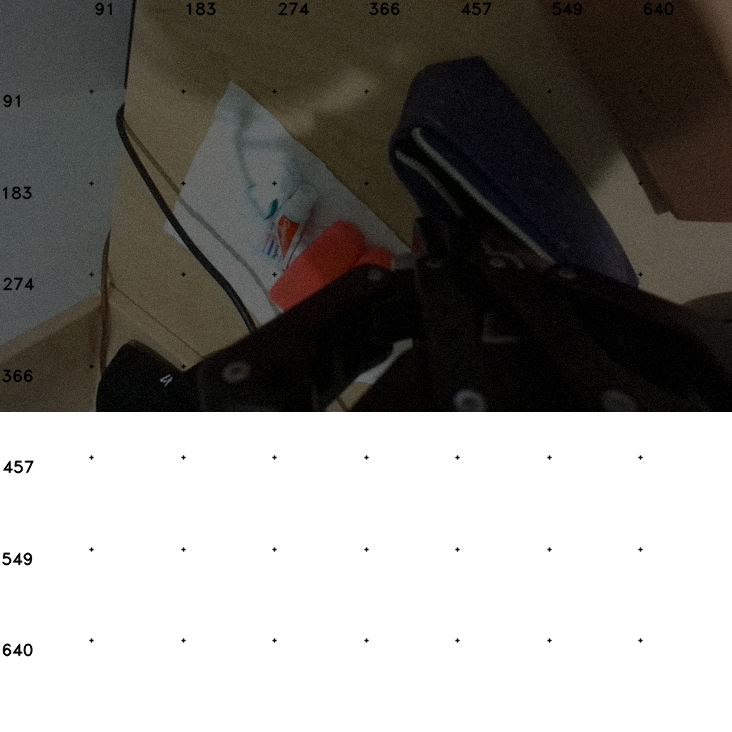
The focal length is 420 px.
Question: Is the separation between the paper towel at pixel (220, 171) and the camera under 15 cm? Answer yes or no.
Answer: No

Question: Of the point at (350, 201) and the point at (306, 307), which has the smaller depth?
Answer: point at (306, 307)

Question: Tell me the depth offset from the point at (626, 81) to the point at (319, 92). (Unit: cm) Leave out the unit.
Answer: 9.9

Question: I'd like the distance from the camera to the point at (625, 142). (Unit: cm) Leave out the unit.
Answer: 23.4

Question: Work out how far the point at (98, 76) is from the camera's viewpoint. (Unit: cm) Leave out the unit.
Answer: 123.6

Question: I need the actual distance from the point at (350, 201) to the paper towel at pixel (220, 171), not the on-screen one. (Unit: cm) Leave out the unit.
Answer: 12.5

